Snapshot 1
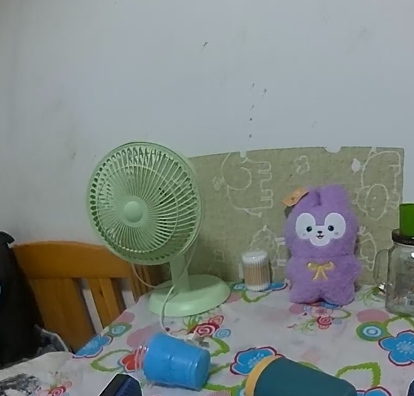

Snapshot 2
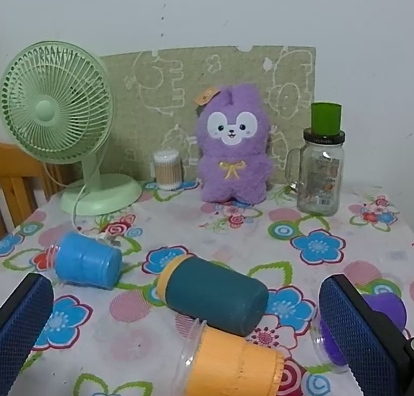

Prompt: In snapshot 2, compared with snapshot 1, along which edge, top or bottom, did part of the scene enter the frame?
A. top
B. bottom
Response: B

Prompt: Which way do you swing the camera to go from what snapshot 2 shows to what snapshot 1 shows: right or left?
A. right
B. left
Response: B

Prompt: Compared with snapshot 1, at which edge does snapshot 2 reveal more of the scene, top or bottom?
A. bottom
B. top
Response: A

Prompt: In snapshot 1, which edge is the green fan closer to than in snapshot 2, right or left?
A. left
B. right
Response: B

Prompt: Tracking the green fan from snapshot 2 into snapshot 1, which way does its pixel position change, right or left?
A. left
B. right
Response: B

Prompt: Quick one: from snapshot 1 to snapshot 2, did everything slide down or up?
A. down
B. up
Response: B

